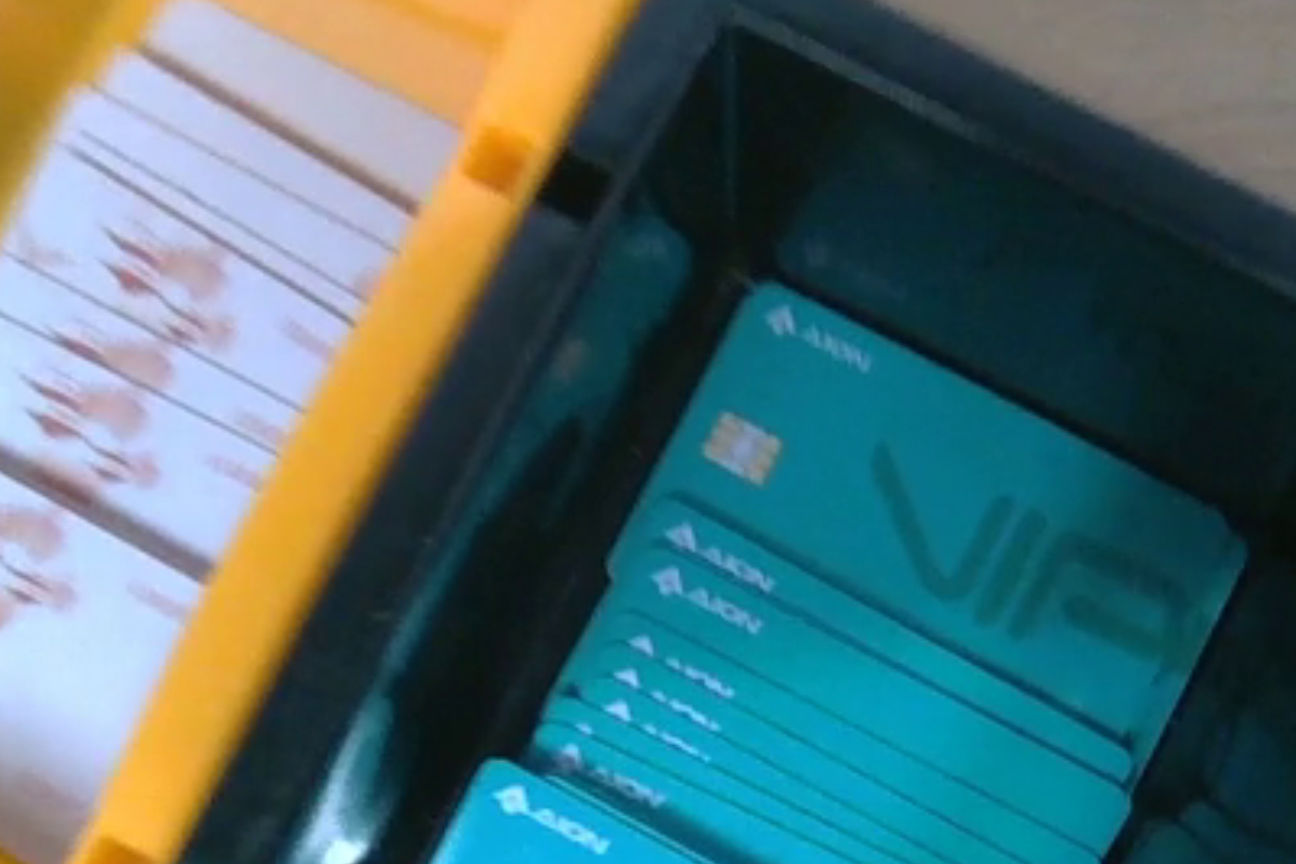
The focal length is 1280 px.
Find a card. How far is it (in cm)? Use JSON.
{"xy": [1041, 557], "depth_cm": 20.4}
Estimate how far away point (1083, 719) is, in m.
0.202
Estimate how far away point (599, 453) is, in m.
0.199
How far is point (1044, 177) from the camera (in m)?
0.147
